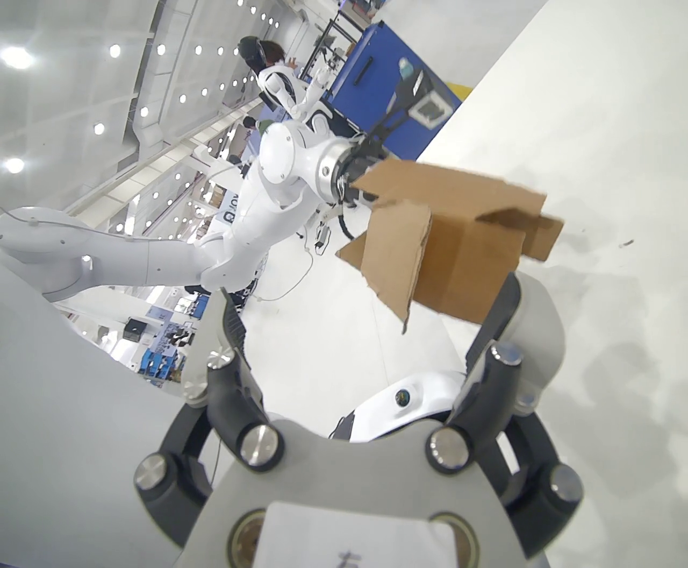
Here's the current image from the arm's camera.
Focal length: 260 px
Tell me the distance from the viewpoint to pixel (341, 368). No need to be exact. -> 5 ft
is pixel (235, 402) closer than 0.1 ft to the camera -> no
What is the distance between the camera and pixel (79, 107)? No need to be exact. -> 11 ft
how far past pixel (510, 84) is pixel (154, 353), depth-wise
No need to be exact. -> 13 ft
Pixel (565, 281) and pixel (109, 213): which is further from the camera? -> pixel (109, 213)
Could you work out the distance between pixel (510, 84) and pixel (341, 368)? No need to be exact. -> 5 ft
